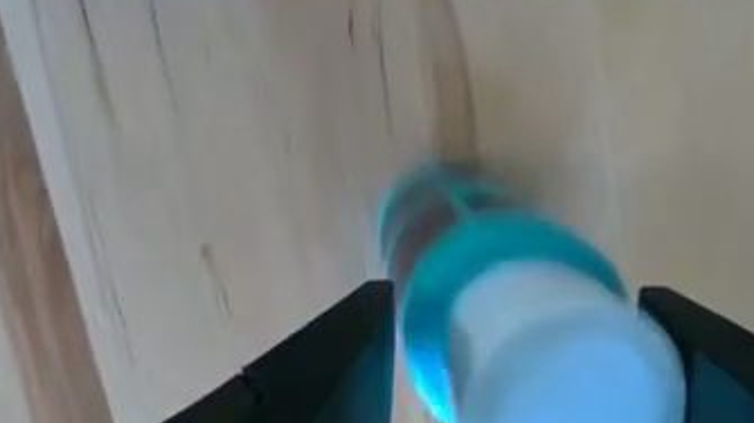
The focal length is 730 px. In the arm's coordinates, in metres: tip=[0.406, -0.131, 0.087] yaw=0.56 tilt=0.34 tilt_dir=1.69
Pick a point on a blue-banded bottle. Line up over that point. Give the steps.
Blue-banded bottle: at (505, 322)
Spot straight below the gripper: (522, 331)
Offset right in the picture ≈ -0.007 m
Offset up in the picture ≈ 0.007 m
Picture right, in the arm's axes = (cos(yaw), sin(yaw)) = (cos(0.56), sin(0.56)) = (0.847, 0.531)
Picture up, in the arm's axes = (-sin(yaw), cos(yaw)) = (-0.531, 0.847)
Move = offset right · picture right + offset up · picture up = -0.007 · (0.847, 0.531) + 0.007 · (-0.531, 0.847) = (-0.010, 0.002) m
New position = tip + move = (0.406, -0.131) + (-0.010, 0.002) = (0.396, -0.129) m
Length of the move = √((-0.010)² + 0.002²) = 0.010 m
Lined up before the move (within 0.02 m)? 0.010 < 0.02, so yes
